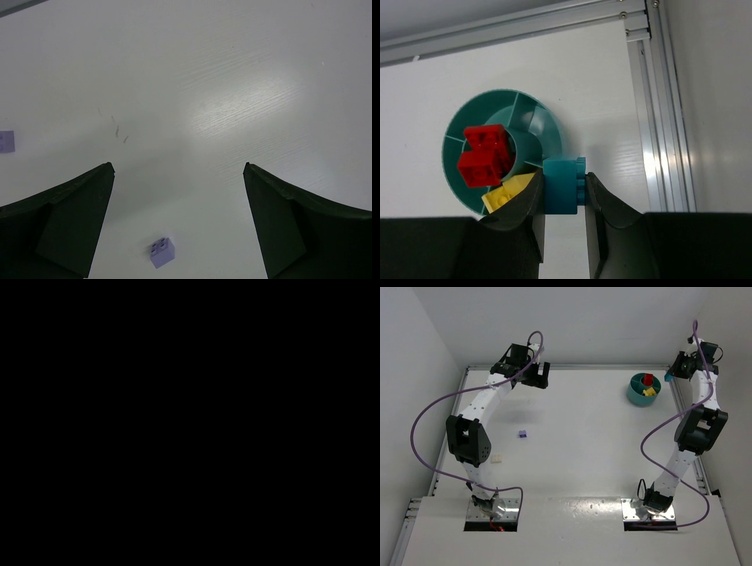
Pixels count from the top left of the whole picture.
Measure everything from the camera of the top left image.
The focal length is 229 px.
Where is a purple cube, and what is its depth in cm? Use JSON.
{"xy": [162, 252], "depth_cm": 33.1}
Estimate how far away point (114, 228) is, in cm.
35.3
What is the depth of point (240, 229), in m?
0.367
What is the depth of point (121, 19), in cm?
33.7
